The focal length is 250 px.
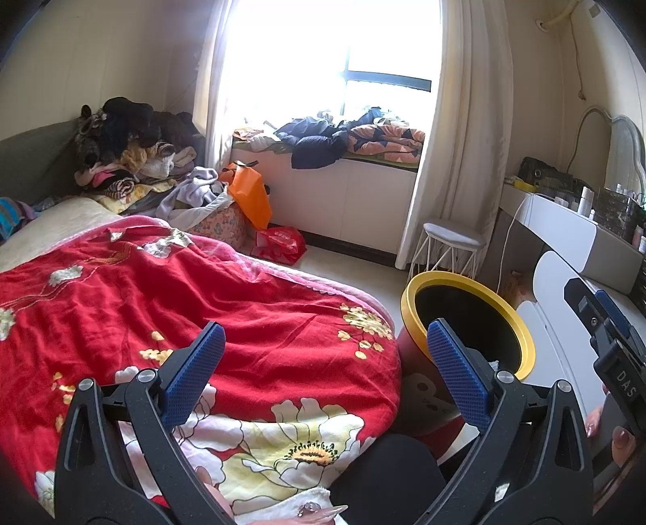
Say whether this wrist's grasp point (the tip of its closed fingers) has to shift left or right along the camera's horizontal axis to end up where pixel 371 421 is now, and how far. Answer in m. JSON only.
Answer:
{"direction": "right", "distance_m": 0.051}

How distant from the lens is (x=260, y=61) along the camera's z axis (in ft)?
5.40

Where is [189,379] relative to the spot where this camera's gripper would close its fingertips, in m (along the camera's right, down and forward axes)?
(-0.048, 0.009, -0.058)

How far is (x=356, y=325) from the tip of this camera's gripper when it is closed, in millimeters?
232

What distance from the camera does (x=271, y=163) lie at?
164.7 cm

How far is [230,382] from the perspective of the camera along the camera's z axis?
0.23m

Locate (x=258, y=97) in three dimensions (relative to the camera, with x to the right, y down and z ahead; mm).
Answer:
(-591, -1455, 1878)

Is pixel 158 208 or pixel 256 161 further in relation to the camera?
pixel 256 161

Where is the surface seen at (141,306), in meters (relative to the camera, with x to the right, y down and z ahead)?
(-0.269, 0.072, 0.291)

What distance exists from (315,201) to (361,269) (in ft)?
1.80

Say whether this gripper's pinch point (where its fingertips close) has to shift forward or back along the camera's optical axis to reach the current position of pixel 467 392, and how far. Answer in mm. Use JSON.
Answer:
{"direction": "back", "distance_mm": 62}

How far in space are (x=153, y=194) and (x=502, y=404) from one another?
72.00 inches

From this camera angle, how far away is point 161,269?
0.33m

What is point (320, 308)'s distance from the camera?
0.38 meters

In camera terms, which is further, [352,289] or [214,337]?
[352,289]

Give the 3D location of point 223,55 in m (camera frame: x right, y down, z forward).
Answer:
(-0.728, -1.476, 1.258)

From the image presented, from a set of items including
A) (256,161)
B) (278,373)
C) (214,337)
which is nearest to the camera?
(214,337)

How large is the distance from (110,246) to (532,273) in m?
1.82

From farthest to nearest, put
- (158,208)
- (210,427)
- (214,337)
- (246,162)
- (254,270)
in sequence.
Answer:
1. (246,162)
2. (158,208)
3. (254,270)
4. (210,427)
5. (214,337)

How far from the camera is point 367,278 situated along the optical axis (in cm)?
146.7

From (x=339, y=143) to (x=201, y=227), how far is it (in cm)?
95.3

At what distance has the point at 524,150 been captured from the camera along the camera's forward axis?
3.232 feet

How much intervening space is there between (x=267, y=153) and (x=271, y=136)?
0.14 metres

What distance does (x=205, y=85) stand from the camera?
1.39m

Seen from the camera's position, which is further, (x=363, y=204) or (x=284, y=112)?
(x=284, y=112)

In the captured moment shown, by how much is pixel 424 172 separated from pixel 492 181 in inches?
17.01

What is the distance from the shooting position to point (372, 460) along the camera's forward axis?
174 mm
